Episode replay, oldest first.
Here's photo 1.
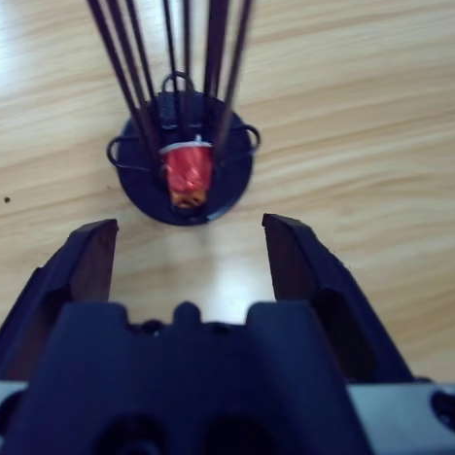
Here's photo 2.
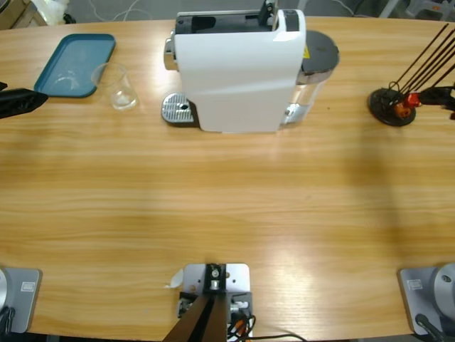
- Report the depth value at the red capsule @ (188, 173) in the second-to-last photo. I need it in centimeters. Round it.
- 18 cm
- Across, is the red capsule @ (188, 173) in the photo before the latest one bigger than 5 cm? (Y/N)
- N
